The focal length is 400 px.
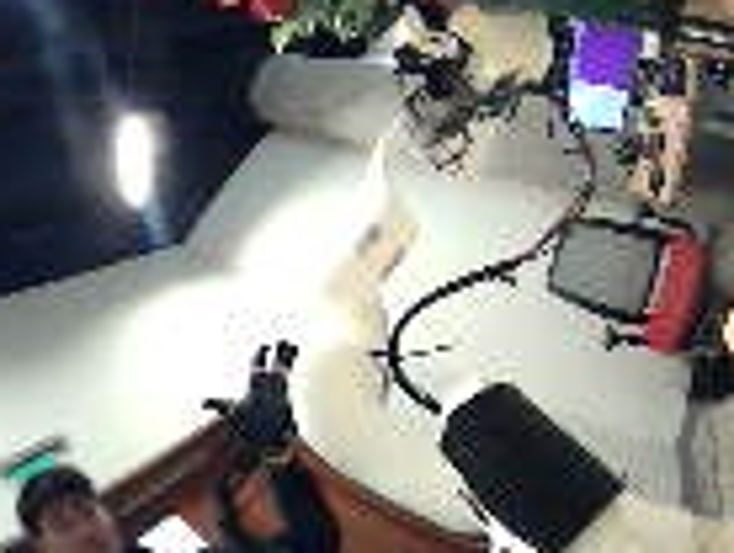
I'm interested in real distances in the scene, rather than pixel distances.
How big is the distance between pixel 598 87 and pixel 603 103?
0.085 m

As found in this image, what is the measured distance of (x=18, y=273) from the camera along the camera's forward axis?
2.439 meters

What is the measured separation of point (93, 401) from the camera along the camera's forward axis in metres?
1.852

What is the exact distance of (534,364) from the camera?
2.055 meters

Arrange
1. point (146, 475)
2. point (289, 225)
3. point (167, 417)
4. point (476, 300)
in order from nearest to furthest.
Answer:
point (146, 475) < point (167, 417) < point (476, 300) < point (289, 225)

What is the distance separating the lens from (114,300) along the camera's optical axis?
2.516m

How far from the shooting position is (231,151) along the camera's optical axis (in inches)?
143.88

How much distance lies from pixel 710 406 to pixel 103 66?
13.645 feet

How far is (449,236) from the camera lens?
2.456m

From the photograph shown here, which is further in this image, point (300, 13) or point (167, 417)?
point (167, 417)

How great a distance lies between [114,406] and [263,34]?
3.289 m

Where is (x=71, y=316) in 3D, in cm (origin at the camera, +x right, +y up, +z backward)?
(-190.4, -35.6, -232.9)

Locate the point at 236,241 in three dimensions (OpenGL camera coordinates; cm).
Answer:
(-101.1, 24.0, -307.4)

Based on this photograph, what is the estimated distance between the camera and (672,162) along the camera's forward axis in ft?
3.362

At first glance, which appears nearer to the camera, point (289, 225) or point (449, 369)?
point (449, 369)

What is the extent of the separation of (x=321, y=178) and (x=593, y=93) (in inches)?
89.18

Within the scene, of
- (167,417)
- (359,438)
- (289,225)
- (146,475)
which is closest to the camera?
(359,438)

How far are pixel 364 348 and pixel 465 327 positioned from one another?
5.983 ft

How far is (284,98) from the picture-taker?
3.540 metres

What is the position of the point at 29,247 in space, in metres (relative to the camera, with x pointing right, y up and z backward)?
(-2.456, 0.066, -2.442)

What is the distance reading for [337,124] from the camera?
334.0cm

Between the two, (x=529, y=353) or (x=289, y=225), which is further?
(x=289, y=225)

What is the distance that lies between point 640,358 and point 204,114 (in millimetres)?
3706
